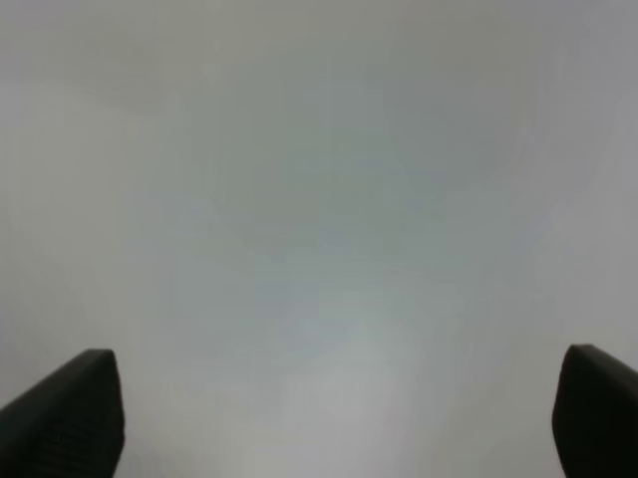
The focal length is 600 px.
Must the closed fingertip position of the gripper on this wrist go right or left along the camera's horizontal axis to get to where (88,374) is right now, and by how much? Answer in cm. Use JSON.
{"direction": "left", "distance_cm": 4.5}

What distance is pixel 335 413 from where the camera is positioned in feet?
0.827

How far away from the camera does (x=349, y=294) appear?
228 millimetres

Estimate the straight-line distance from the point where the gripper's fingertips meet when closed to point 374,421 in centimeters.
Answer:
14.1

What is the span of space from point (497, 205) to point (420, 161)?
0.034 meters

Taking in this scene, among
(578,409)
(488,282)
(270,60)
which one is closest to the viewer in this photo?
(578,409)

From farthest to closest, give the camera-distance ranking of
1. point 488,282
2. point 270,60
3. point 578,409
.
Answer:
point 488,282
point 270,60
point 578,409

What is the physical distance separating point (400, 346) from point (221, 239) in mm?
83

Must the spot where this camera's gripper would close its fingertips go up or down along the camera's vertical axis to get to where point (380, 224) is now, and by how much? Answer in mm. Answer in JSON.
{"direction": "up", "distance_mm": 37}

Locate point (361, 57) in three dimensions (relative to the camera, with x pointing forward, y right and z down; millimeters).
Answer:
(191, 12, -58)

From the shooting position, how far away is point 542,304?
239mm

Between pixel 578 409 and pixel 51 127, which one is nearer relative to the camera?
pixel 578 409

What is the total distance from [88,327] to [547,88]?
0.181m

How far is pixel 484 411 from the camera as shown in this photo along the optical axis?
0.260 metres

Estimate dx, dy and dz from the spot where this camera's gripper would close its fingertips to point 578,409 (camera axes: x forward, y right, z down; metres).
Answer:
(-0.010, 0.044, 0.001)

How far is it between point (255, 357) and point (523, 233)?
0.112 meters

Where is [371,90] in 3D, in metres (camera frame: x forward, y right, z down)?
(0.196, 0.015, -0.049)

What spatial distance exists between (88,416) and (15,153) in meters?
0.117

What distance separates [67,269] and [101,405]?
11.1cm

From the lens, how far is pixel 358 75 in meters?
0.193

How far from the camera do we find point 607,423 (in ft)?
0.340

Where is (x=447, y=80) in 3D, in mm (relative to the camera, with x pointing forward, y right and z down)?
(197, 40, -53)

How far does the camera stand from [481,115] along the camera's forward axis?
0.666 feet

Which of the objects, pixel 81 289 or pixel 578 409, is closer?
pixel 578 409

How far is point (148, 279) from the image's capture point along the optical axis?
21.6 cm

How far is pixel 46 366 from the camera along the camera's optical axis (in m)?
0.227
